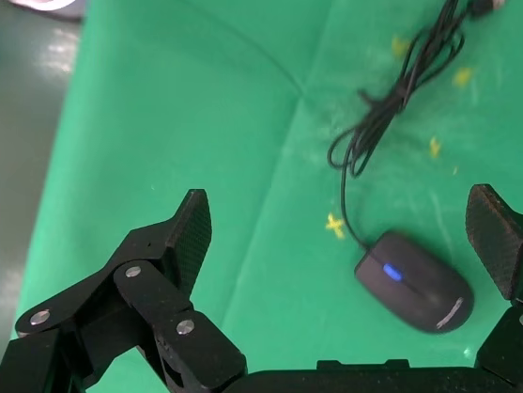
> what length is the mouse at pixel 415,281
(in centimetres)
10.1 cm
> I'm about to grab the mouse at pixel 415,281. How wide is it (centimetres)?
5.6 cm
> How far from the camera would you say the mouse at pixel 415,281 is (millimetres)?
321 mm
